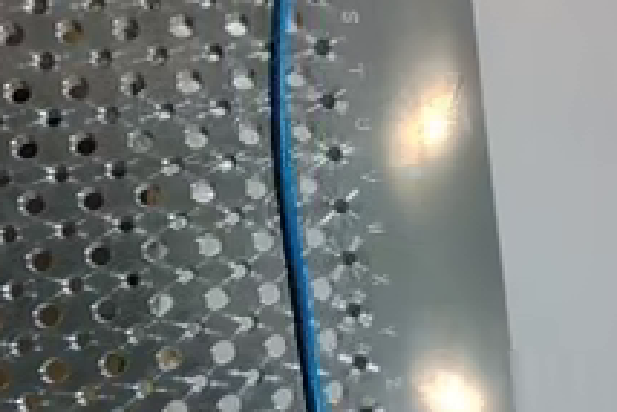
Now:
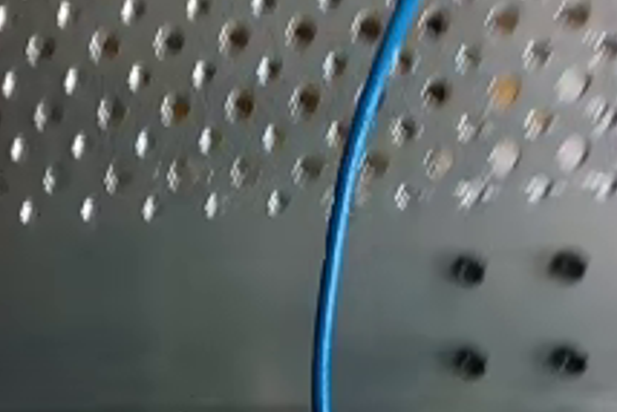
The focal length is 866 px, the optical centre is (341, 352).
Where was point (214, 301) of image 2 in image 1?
out of view
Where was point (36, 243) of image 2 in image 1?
out of view
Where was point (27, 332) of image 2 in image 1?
out of view
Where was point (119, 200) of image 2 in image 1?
out of view
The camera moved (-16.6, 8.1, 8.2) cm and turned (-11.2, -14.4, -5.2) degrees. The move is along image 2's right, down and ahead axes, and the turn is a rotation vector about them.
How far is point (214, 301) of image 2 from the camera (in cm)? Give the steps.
In image 1: out of view, so can't triangulate
Depth ≈ 27.8 cm
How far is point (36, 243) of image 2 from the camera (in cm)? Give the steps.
In image 1: out of view, so can't triangulate
Depth ≈ 27.9 cm
